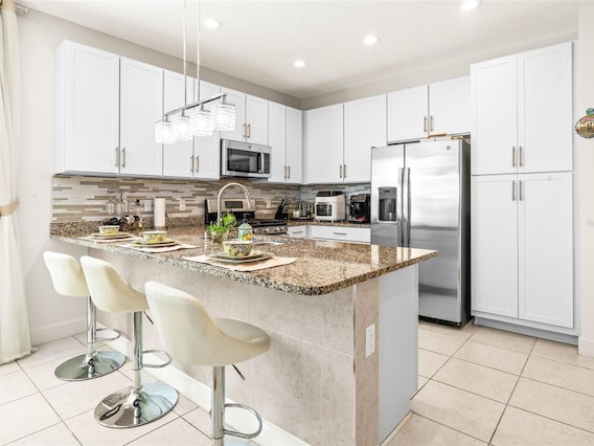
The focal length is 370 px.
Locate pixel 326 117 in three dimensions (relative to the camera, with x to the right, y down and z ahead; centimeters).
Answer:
(39, -137, 480)

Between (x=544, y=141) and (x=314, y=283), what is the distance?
2875 mm

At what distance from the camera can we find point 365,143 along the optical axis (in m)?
4.45

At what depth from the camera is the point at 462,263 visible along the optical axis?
136 inches

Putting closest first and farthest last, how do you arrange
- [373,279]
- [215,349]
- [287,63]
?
[215,349]
[373,279]
[287,63]

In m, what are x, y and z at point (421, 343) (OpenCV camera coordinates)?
(1.04, 1.00, 3.09)

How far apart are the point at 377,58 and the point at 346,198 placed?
1771 millimetres

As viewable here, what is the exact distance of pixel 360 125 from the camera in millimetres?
4485

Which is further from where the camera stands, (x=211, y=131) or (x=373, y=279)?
(x=211, y=131)

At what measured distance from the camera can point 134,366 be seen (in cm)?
204

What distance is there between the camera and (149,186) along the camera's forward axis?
12.0 ft

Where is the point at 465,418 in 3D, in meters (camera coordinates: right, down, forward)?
(0.91, 1.06, 2.01)

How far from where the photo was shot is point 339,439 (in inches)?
59.3

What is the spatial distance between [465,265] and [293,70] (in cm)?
284

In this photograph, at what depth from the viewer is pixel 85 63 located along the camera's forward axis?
9.63ft

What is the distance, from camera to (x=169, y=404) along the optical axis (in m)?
2.09

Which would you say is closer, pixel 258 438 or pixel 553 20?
pixel 258 438

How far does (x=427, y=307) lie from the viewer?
11.8ft

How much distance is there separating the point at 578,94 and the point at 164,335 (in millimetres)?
3336

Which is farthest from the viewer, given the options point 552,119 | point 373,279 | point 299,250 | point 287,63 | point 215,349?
point 287,63

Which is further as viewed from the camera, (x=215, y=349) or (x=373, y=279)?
(x=373, y=279)

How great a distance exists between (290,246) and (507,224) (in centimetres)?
217

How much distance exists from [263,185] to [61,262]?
2.97 m
